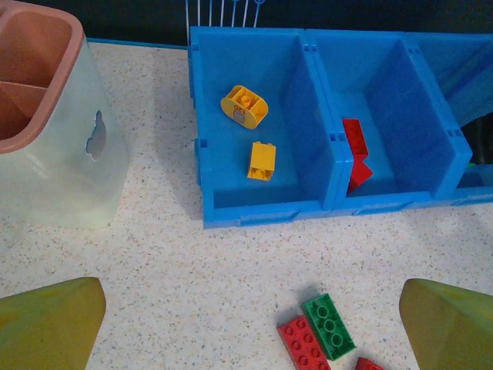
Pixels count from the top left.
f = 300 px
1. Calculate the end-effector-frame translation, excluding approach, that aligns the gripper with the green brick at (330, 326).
Right by 3.6 inches, down by 8.9 inches.
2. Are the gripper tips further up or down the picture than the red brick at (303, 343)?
Up.
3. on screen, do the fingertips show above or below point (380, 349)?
Above.
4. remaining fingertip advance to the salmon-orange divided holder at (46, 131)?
4.9 inches.
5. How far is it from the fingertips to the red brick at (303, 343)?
11.0 inches.
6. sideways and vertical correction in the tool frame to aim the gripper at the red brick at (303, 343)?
Right by 2.3 inches, down by 9.1 inches.
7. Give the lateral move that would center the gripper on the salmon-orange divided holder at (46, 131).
Left by 5.4 inches.
